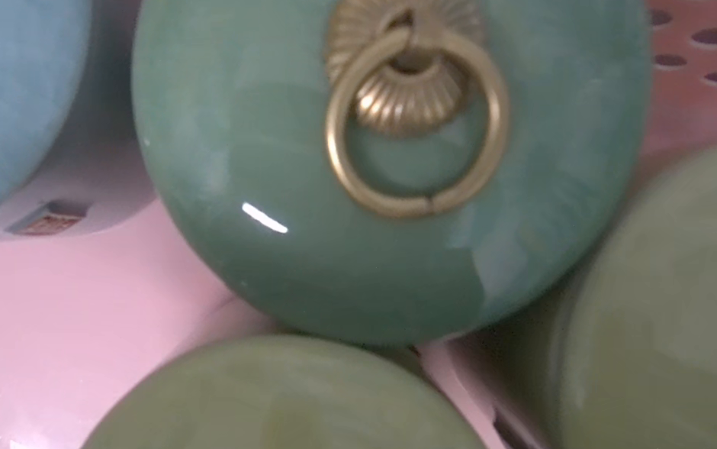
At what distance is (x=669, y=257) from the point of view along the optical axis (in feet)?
0.272

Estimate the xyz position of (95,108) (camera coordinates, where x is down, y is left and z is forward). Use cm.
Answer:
(-1.9, 4.7, 8.6)

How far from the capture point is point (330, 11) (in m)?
0.072

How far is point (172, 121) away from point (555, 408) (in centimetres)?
7.2

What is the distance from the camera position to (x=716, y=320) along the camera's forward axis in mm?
80

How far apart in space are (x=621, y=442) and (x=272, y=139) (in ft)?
0.214

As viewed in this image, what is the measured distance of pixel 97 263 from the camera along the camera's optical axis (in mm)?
157

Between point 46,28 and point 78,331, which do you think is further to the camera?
point 78,331

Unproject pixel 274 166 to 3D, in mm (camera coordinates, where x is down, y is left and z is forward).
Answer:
(-8, 13, 75)

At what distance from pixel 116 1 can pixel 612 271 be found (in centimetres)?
9.2

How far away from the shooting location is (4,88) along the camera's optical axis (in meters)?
0.073

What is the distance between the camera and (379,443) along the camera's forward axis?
2.98 inches

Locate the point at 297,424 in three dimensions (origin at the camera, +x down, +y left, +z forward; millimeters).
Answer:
(27, 9, 74)

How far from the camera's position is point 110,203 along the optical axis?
126mm

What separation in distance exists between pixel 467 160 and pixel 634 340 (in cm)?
3.5

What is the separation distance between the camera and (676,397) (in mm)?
80

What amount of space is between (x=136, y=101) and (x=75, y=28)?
0.049 ft

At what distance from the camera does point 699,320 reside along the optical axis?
0.265 feet

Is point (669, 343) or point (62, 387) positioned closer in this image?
point (669, 343)

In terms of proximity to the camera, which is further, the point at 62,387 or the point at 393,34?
the point at 62,387

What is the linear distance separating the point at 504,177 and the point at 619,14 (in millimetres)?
28
